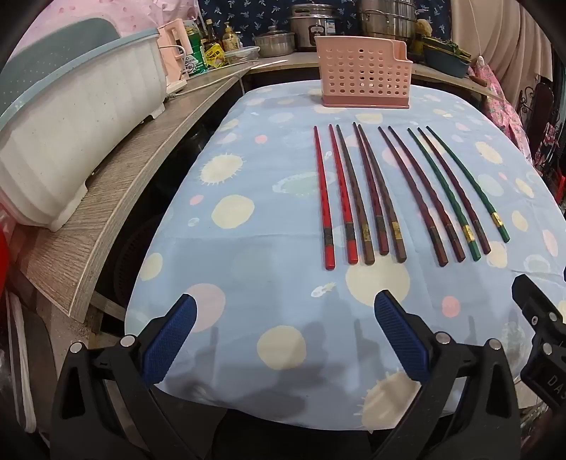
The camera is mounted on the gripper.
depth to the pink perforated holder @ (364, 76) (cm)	30.7
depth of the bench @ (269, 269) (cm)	18.3
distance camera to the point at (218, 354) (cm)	14.2
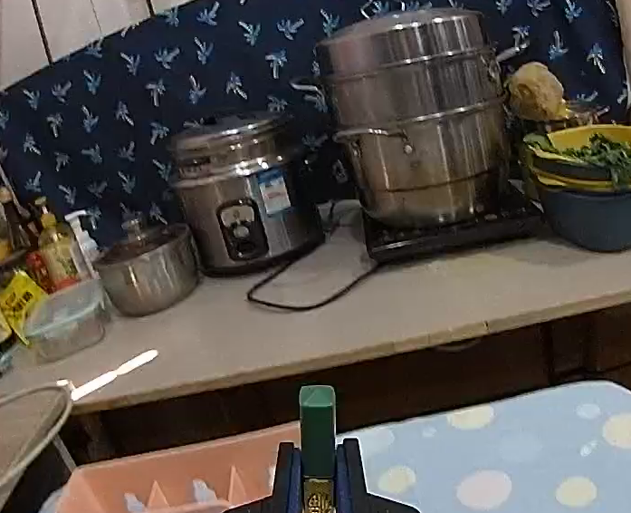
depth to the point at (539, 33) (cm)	102.7
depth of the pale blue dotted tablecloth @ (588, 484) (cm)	40.6
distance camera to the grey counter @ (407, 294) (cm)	77.5
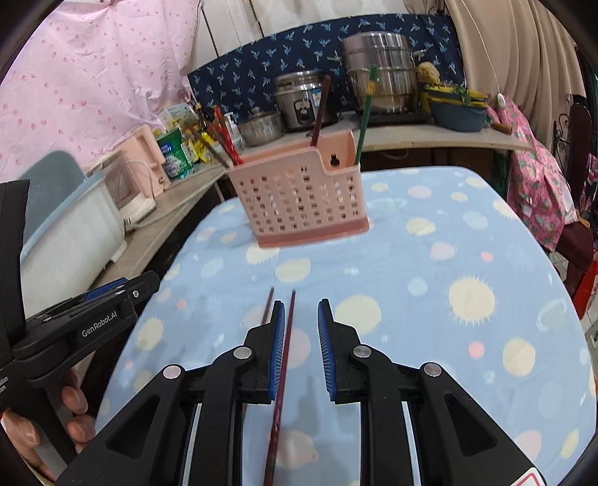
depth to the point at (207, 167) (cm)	83.2
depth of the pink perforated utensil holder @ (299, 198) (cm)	32.6
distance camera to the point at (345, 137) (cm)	31.1
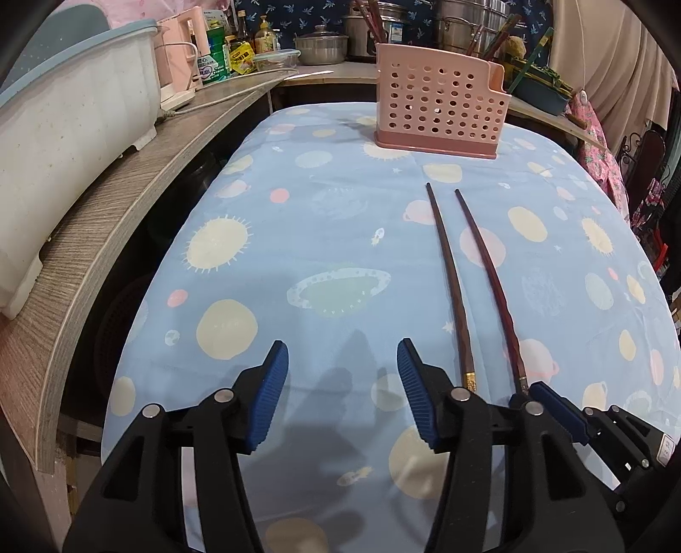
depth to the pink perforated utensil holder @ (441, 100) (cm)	25.7
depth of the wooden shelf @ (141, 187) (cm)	18.2
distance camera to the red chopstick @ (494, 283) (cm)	18.4
